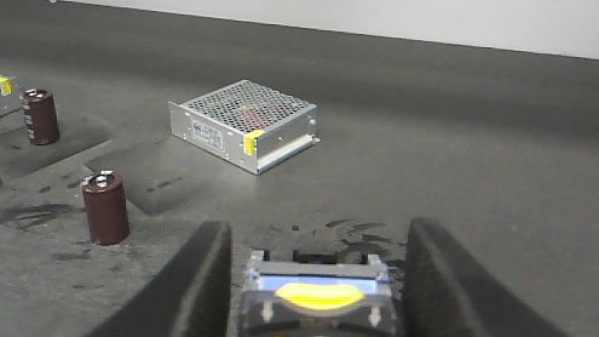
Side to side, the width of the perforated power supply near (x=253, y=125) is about 134 mm.
